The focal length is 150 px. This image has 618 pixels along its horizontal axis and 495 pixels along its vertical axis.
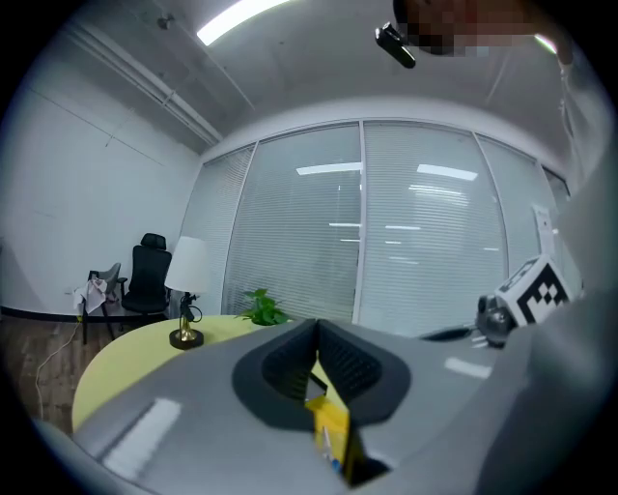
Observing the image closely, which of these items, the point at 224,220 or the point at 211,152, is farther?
the point at 211,152

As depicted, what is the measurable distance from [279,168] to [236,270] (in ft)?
3.179

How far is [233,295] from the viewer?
1.115m

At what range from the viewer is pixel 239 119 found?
1.693 meters

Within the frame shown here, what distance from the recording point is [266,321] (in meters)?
0.492

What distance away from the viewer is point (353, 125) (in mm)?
1053

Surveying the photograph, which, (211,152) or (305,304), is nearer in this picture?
(305,304)

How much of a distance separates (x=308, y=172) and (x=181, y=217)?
76.24 inches

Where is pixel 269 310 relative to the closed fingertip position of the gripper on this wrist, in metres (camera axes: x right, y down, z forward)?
(-0.168, 0.199, 0.425)

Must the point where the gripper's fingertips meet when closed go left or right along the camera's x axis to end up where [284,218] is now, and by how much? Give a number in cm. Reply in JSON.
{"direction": "left", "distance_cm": 20.7}

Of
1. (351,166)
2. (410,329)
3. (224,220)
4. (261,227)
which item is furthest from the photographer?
(224,220)

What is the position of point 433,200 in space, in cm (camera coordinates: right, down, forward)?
(81.0, -30.6, 77.4)

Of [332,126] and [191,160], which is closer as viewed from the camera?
[332,126]

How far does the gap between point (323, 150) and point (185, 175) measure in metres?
2.098

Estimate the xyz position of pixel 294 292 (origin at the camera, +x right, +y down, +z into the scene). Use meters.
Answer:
(-0.112, 0.309, 0.954)

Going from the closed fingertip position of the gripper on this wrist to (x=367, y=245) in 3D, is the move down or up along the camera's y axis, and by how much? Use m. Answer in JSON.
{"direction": "up", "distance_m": 0.064}

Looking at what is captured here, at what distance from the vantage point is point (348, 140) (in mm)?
1043

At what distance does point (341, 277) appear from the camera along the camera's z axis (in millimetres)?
877

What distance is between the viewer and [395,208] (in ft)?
2.783

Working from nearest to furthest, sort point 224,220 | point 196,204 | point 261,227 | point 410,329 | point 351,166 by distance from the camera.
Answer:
1. point 410,329
2. point 351,166
3. point 261,227
4. point 224,220
5. point 196,204

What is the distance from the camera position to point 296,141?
1212 millimetres

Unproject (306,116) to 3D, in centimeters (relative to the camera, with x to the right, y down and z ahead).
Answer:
(-4.3, -138.9, 124.7)

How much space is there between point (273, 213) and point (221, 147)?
1.607m

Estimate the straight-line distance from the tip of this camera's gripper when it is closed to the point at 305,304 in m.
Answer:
0.868

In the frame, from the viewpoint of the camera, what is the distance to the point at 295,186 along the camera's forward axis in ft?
3.631

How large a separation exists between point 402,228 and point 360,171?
50.1 cm

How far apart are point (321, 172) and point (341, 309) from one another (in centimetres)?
99.5
